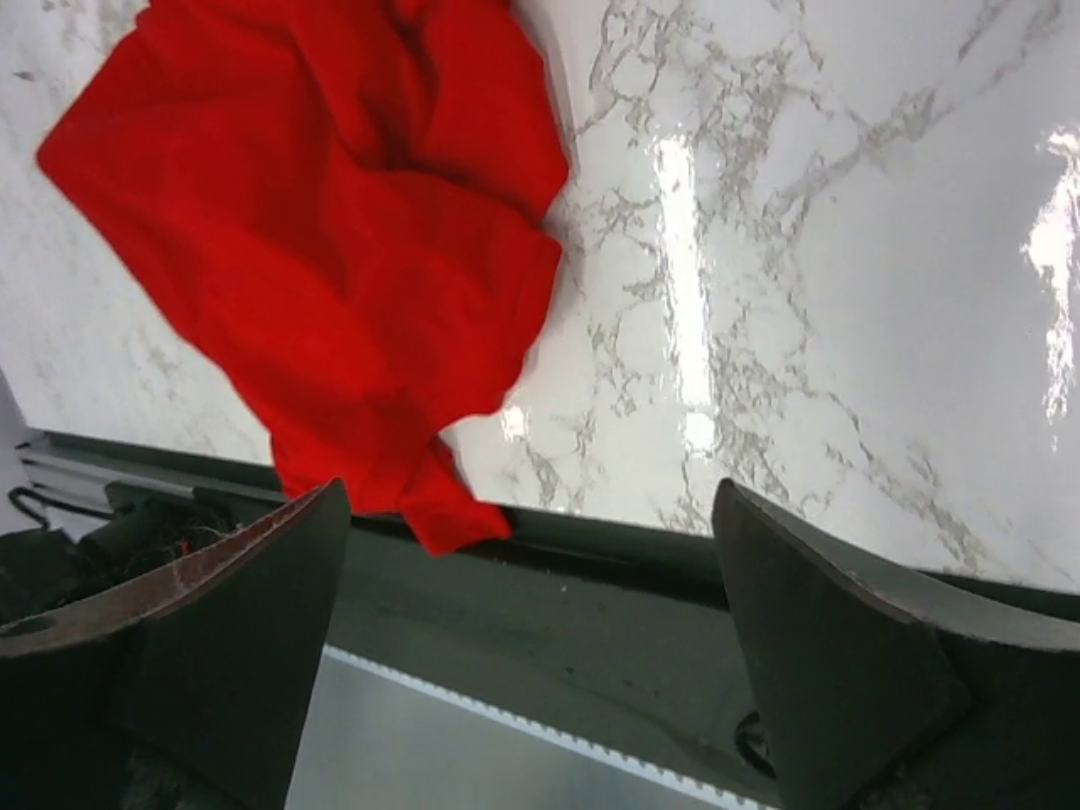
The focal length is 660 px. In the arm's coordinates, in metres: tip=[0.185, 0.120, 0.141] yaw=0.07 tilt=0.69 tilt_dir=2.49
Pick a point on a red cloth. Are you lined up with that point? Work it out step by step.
Red cloth: at (324, 178)
Where the gripper would land, going straight down: (717, 333)
Offset right in the image ≈ -0.164 m
Offset up in the image ≈ 0.053 m
Image right, in the arm's axes = (cos(yaw), sin(yaw)) = (cos(0.07), sin(0.07)) = (0.998, 0.070)
Image up, in the arm's axes = (-sin(yaw), cos(yaw)) = (-0.070, 0.998)
Move = offset right × image right + offset up × image up = -0.164 × (0.998, 0.070) + 0.053 × (-0.070, 0.998) = (-0.167, 0.041) m
Goal = tip + move = (0.185, 0.120) + (-0.167, 0.041) = (0.018, 0.161) m
Distance to move = √((-0.167)² + 0.041²) = 0.172 m
Lined up (within 0.02 m)? 0.172 ≥ 0.02, so no
